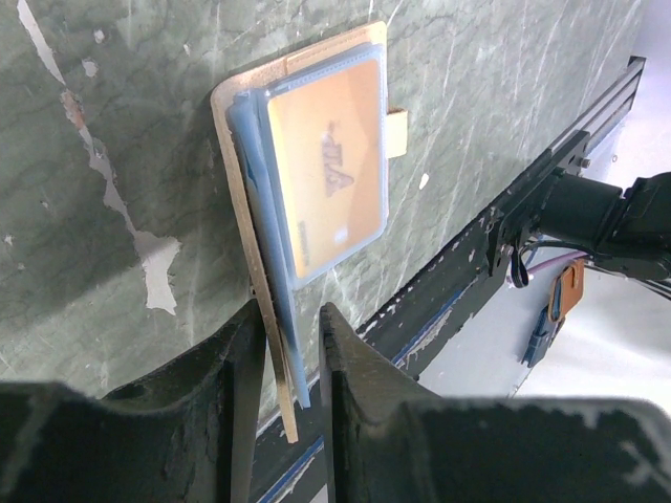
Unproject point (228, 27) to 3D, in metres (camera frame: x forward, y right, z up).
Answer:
(0.146, -0.035, 0.073)

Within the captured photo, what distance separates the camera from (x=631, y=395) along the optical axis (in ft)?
2.998

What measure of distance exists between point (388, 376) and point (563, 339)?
101.6cm

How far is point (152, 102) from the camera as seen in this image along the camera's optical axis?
13.6cm

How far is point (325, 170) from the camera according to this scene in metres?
0.188

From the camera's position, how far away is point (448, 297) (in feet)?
1.278

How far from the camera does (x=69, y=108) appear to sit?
0.119 metres

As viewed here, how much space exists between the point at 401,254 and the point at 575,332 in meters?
0.838

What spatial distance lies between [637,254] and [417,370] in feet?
0.665

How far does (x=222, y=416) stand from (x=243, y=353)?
0.95 inches

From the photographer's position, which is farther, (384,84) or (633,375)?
(633,375)

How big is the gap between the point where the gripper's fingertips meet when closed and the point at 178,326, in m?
0.058

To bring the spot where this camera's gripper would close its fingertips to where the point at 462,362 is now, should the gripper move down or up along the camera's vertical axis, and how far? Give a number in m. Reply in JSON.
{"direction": "down", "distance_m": 0.102}

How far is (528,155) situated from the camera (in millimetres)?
410

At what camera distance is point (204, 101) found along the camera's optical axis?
0.491ft

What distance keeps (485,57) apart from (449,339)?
24.5cm

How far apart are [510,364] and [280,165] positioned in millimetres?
635

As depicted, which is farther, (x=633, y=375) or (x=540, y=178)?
(x=633, y=375)

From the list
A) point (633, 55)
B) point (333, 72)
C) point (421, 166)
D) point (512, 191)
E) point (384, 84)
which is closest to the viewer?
point (333, 72)

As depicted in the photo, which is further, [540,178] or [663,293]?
[663,293]

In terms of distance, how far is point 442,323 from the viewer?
0.390m

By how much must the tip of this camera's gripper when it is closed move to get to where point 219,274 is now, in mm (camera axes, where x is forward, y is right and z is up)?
(36, -33, 9)

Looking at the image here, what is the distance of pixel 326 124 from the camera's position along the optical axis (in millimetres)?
178

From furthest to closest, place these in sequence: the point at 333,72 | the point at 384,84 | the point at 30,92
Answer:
the point at 384,84 > the point at 333,72 > the point at 30,92

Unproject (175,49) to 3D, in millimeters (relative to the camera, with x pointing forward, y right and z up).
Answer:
(135, -49, 62)

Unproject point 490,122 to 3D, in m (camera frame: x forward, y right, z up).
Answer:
(0.324, 0.108, 0.091)

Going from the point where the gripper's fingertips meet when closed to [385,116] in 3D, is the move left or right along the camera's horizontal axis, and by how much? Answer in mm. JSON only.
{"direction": "right", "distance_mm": 36}
